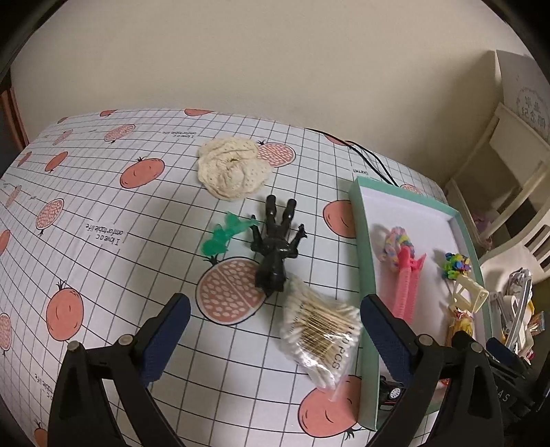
* **the green scrap located at (223, 234) z-depth:** 8 inches
* **depth reading for the teal-rimmed tray located at (358, 220):** 9 inches
* **the crochet doily located at (232, 170) range from camera:** 9 inches
* **3D distance between the teal-rimmed tray located at (358, 220) and the green scrap located at (223, 234):** 6 inches
* **camera proximity the surface at (315, 392) vs the tablecloth located at (103, 213):** the surface at (315, 392)
* **the surface at (355, 310) distance to camera:** 7 inches
